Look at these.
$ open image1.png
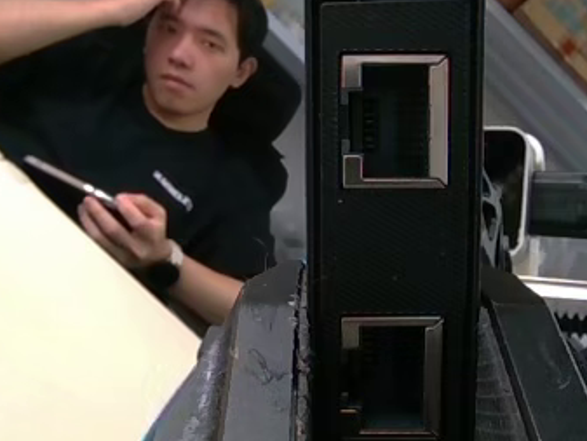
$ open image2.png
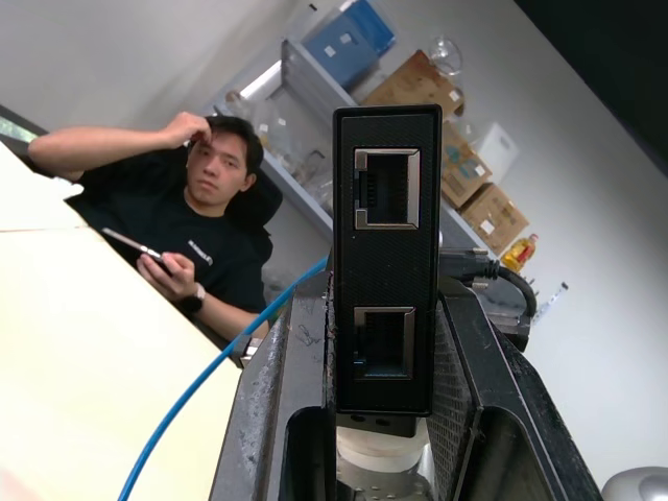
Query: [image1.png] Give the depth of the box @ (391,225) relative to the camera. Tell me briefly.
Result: Around 8.0 cm.
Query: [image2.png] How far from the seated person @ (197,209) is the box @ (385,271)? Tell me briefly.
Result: Close to 100.2 cm.
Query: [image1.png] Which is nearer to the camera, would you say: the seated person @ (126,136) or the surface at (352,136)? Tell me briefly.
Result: The surface at (352,136), I think.
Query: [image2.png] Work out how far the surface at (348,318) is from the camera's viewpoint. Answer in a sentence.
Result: Its depth is about 7.9 cm.
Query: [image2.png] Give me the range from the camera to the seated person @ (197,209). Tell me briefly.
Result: Roughly 101.2 cm from the viewpoint.
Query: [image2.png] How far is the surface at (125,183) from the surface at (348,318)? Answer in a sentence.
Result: It comes to 99.3 cm.
